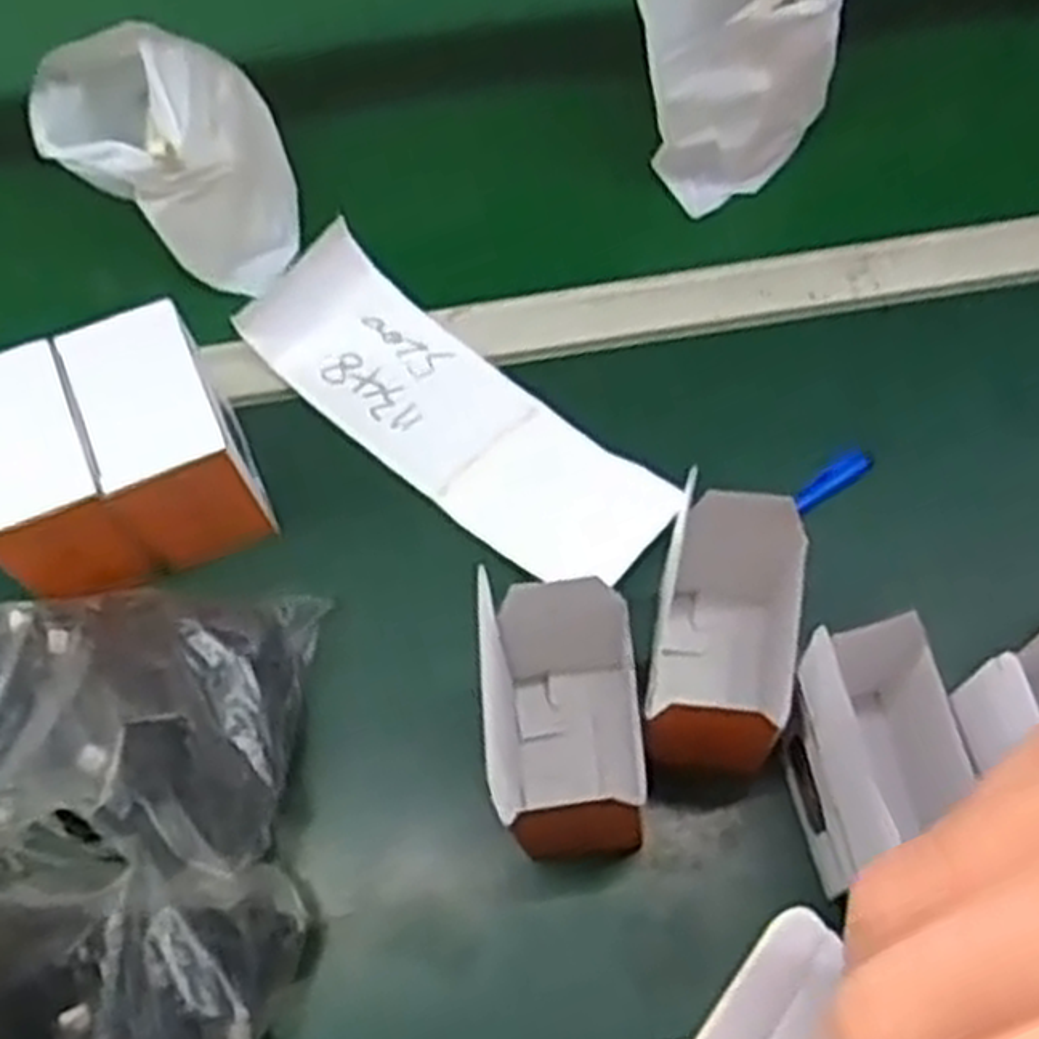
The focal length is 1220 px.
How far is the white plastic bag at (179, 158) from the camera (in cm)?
73.2
